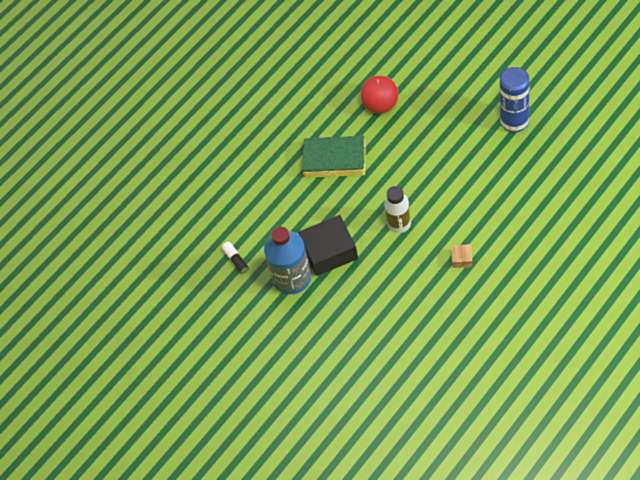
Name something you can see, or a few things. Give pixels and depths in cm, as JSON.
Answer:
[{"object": "bottle", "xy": [397, 210], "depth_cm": 243.3}, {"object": "box", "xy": [328, 245], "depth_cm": 244.4}]

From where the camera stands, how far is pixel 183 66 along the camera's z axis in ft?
9.048

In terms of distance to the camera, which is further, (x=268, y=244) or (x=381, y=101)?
(x=381, y=101)

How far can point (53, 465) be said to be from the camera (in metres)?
2.332

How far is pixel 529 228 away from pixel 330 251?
1.164 feet

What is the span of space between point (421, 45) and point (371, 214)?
0.398 metres

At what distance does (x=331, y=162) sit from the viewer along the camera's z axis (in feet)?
8.401

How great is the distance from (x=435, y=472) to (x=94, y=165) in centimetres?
90.1

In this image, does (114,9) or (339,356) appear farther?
(114,9)

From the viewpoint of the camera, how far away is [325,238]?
2452 mm

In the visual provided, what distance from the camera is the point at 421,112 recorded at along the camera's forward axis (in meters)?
2.628

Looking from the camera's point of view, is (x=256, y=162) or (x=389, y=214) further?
(x=256, y=162)

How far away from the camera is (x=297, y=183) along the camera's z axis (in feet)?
8.450

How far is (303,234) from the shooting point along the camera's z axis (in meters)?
2.462

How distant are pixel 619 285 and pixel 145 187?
88.6cm

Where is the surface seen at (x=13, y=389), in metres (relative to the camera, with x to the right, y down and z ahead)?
(-0.531, 0.259, 2.418)

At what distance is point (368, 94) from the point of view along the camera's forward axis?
259.3cm

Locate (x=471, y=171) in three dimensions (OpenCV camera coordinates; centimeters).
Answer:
(27.6, -12.5, 254.3)
